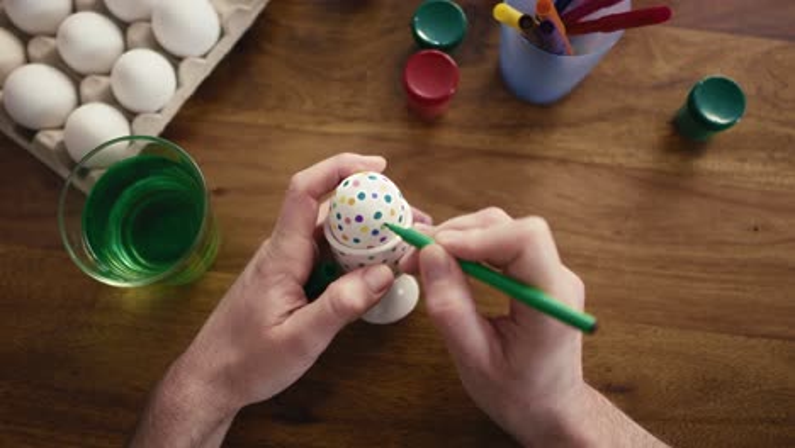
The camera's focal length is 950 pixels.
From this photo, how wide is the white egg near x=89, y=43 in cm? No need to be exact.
4

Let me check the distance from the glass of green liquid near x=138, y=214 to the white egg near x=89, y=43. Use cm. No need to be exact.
12

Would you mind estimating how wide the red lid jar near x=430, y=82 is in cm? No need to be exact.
4

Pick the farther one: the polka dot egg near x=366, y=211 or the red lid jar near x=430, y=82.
red lid jar

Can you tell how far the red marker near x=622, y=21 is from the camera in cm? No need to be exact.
59

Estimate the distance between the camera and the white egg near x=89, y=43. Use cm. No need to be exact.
63

